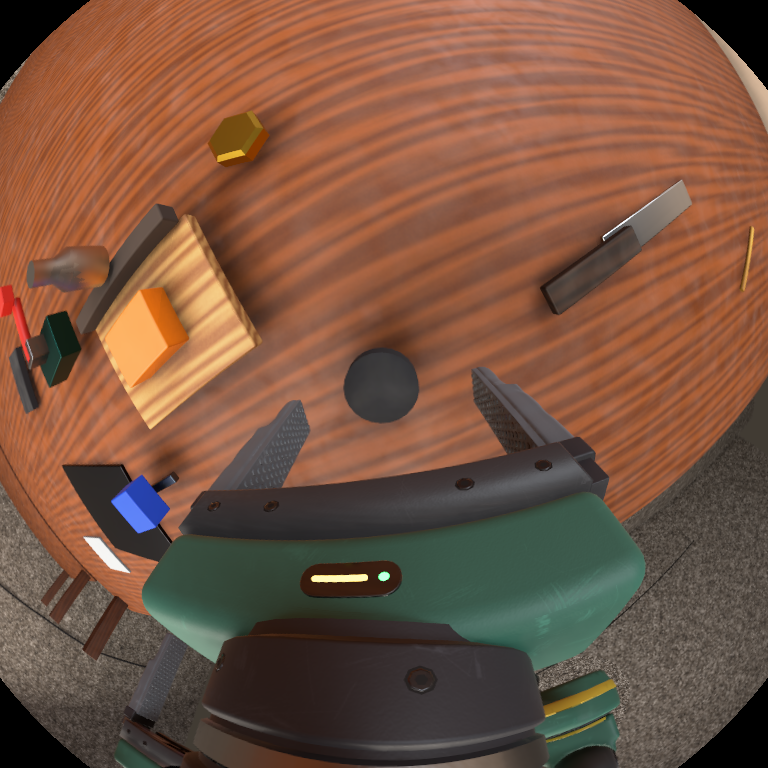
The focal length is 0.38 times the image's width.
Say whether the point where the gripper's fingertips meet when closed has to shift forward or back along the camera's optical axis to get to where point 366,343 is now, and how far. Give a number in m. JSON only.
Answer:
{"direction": "forward", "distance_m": 0.058}

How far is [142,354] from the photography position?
0.174m

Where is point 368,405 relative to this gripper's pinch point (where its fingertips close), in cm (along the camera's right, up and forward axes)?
(-1.4, -0.5, 2.7)

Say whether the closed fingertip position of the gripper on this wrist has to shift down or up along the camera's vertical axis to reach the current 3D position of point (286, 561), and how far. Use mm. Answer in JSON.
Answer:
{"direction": "down", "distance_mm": 25}

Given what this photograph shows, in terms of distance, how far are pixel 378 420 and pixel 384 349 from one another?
54 millimetres

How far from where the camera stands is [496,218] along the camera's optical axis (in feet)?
0.669

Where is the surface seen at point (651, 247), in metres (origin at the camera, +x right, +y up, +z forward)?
(0.290, 0.148, 0.195)

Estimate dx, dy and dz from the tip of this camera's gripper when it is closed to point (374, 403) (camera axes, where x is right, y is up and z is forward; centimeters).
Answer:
(-0.9, -0.3, 2.7)

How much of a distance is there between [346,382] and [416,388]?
0.051 metres

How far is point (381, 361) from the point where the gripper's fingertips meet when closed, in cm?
3.2

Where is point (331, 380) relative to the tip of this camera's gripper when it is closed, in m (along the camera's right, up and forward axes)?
(-0.049, 0.014, 0.070)

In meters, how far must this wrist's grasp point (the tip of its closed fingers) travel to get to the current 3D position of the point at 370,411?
0.033

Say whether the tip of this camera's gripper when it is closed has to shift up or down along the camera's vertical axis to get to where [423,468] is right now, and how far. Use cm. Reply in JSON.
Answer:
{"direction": "down", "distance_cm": 7.5}

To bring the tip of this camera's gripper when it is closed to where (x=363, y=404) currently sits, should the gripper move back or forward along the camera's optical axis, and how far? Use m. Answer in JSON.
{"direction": "forward", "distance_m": 0.027}

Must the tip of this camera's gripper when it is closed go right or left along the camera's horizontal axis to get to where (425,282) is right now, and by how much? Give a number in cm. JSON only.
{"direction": "right", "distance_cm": 3.2}

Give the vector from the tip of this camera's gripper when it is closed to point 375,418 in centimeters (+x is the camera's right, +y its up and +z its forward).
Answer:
(-0.9, -1.5, 3.3)

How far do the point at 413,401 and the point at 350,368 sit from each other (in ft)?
0.171

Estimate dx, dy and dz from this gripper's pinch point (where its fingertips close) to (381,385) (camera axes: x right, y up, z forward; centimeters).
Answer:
(-0.4, 1.0, 2.2)

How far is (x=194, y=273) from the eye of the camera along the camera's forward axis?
18.2 cm

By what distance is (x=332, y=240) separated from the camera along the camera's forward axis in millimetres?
215
